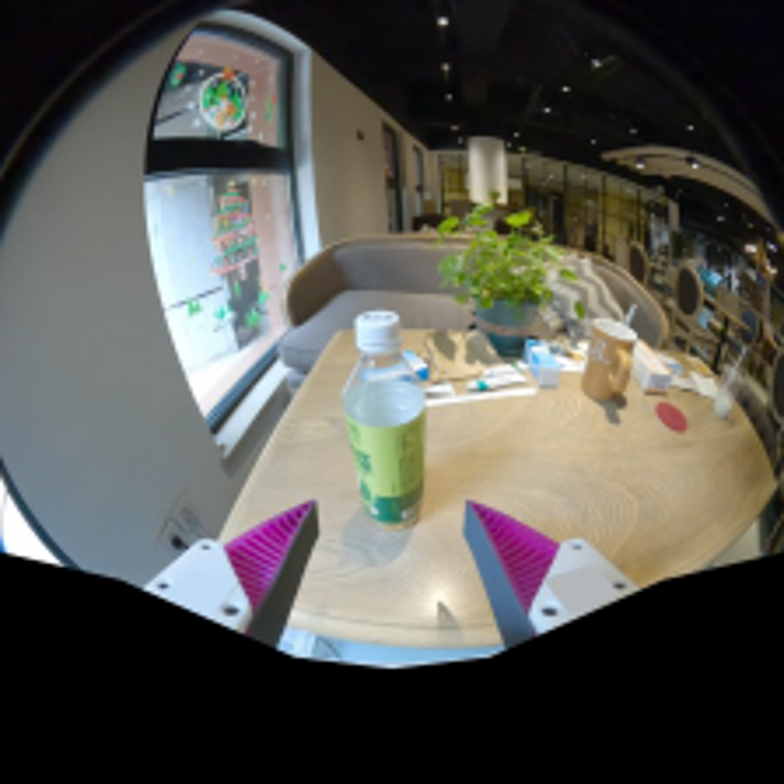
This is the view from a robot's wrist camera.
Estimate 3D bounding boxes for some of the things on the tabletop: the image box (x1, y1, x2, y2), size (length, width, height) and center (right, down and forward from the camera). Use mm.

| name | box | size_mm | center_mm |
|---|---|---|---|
| plastic bottle | [343, 312, 427, 528] | [58, 43, 212] | [-5, 48, 254] |

